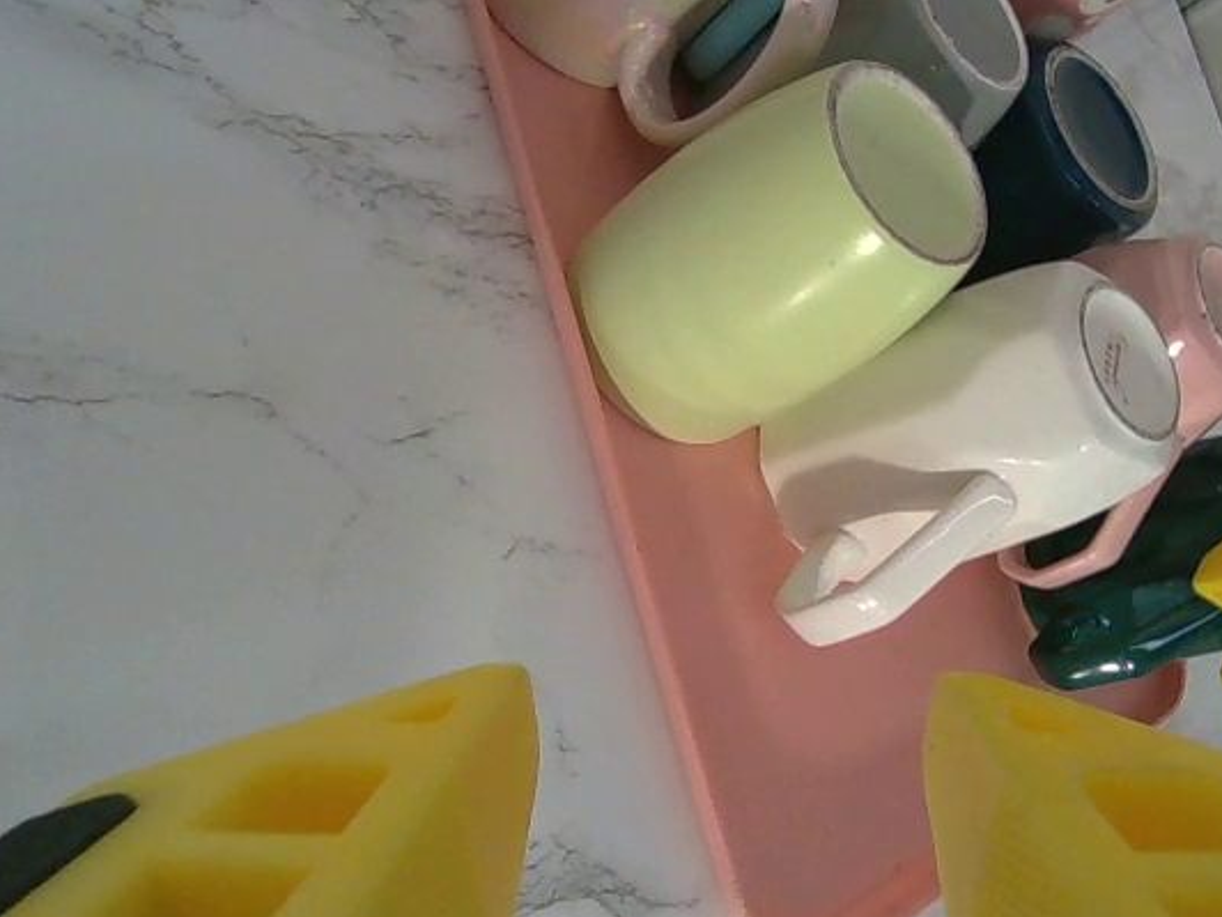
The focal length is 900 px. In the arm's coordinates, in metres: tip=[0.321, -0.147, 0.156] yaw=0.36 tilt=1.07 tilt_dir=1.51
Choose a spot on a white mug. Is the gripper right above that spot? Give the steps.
White mug: pixel (981, 417)
Where the gripper would land: (353, 767)
Error right in the picture ≈ 0.116 m
Error up in the picture ≈ 0.087 m
Picture right, in the arm's axes = (cos(yaw), sin(yaw)) = (cos(0.36), sin(0.36)) = (0.936, 0.352)
Picture up, in the arm's axes = (-sin(yaw), cos(yaw)) = (-0.352, 0.936)
Move = error right · picture right + error up · picture up = 0.116 · (0.936, 0.352) + 0.087 · (-0.352, 0.936) = (0.078, 0.122) m
New position = tip + move = (0.321, -0.147) + (0.078, 0.122) = (0.399, -0.025) m
Length of the move = √(0.078² + 0.122²) = 0.145 m
Lined up (within 0.02 m)? 0.145 ≥ 0.02, so no
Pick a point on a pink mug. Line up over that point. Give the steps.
Pink mug: pixel (1188, 311)
Where the gripper would land: (353, 767)
Error right in the picture ≈ 0.195 m
Error up in the picture ≈ 0.138 m
Picture right, in the arm's axes = (cos(yaw), sin(yaw)) = (cos(0.36), sin(0.36)) = (0.936, 0.352)
Picture up, in the arm's axes = (-sin(yaw), cos(yaw)) = (-0.352, 0.936)
Move = error right · picture right + error up · picture up = 0.195 · (0.936, 0.352) + 0.138 · (-0.352, 0.936) = (0.134, 0.198) m
New position = tip + move = (0.321, -0.147) + (0.134, 0.198) = (0.455, 0.051) m
Length of the move = √(0.134² + 0.198²) = 0.239 m
Lined up before the move (within 0.02 m)? 0.239 ≥ 0.02, so no
